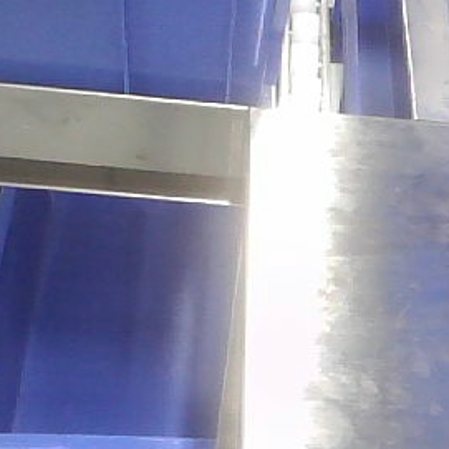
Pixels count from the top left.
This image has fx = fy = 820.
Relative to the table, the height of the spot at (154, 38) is 1.4 in.
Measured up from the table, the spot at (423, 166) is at 0.0 in.
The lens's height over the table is 12.3 in.
